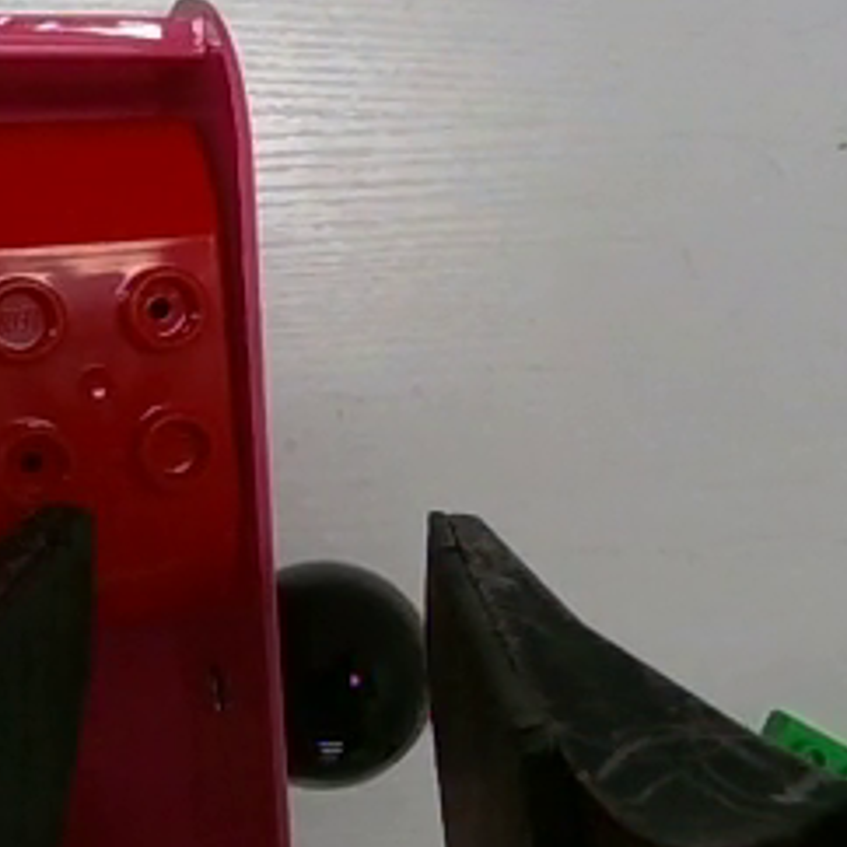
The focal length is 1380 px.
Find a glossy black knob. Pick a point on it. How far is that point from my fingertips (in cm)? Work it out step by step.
Where the fingertips would meet: at (253, 542), depth: about 14.9 cm
Glossy black knob: at (355, 691), depth: about 17.3 cm
Ahead = object depth - fingertip depth = 17.3 - 14.9 = 2.4 cm
Right of the fingertips: about 1.2 cm
Down from the fingertips: about 2.1 cm
Distance = sqrt(ahead^2 + right^2 + down^2) = sqrt(2.4^2 + 1.2^2 + 2.1^2) = 3.4 cm
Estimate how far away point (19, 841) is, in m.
0.122
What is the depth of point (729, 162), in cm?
34.8
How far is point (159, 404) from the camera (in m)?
0.152
